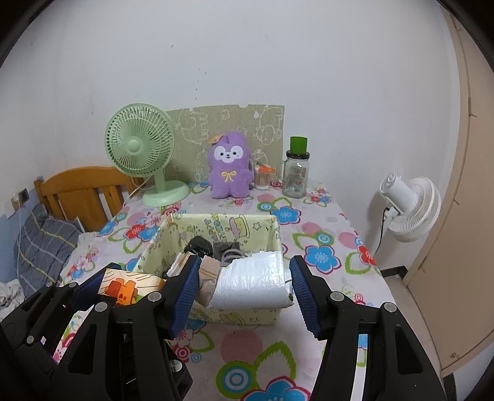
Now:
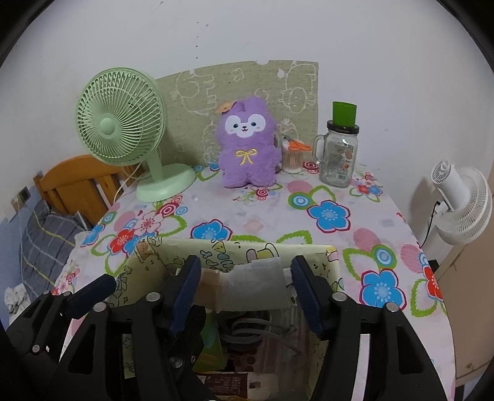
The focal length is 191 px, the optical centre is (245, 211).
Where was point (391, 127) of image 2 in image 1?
[342, 152]
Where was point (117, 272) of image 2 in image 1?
[135, 250]
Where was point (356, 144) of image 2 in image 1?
[307, 167]
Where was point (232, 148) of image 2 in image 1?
[219, 170]
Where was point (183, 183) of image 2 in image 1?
[181, 195]
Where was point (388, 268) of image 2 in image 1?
[327, 244]
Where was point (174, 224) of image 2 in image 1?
hidden
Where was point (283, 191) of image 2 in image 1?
[254, 200]
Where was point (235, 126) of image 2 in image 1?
[221, 154]
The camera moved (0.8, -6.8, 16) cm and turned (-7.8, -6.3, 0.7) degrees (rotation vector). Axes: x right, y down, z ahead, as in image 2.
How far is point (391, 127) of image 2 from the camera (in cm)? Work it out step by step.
In image 1: (342, 152)
Lens distortion: too large to triangulate
Depth by eye: about 40.4 cm
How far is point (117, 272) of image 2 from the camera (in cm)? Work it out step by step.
In image 1: (135, 250)
Lens distortion: too large to triangulate
Depth by eye: about 26.7 cm
